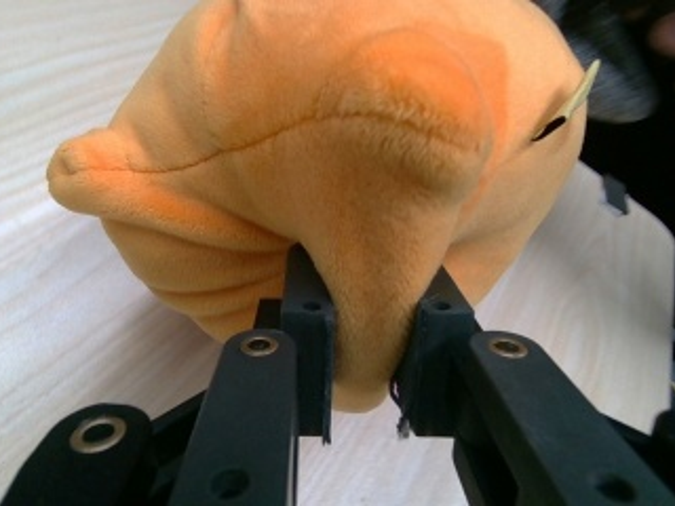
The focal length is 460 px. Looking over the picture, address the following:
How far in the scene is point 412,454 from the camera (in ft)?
0.59

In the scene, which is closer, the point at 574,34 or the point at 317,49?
the point at 317,49

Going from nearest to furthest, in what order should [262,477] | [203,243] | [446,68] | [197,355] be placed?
[262,477], [446,68], [203,243], [197,355]

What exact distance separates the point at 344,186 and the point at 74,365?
126 mm

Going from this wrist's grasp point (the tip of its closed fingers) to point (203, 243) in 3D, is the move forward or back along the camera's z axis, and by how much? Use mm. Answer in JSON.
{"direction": "back", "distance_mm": 18}

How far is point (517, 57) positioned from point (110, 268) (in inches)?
6.19

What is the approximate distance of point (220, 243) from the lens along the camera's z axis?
3.74 inches

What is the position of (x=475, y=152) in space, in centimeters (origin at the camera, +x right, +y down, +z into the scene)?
(2.1, -1.6, 7.2)

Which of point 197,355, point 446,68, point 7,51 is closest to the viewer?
point 446,68

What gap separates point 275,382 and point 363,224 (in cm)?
3.1

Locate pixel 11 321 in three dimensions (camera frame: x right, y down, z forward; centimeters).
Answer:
(-11.1, 2.3, 15.0)

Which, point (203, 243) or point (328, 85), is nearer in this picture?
point (328, 85)

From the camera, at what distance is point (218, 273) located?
0.329ft

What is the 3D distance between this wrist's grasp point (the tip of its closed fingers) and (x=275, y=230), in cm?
2.9

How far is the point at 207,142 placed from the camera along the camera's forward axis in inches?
3.36

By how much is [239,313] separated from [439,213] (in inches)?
2.33

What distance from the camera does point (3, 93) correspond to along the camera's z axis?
20.5 cm

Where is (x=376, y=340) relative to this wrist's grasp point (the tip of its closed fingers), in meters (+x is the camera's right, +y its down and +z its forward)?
(0.002, 0.009, -0.026)

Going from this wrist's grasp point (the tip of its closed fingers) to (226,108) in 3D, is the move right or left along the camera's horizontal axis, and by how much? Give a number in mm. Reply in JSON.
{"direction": "left", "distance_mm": 25}

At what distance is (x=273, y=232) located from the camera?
96 millimetres

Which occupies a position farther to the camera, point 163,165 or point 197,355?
point 197,355

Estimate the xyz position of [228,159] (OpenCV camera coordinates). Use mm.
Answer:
(-20, -18, 85)

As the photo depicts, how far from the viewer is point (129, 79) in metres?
0.24

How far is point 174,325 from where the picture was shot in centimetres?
17.3

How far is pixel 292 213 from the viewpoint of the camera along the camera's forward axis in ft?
0.28

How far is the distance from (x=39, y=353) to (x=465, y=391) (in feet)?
0.46

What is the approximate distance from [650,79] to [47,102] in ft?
0.99
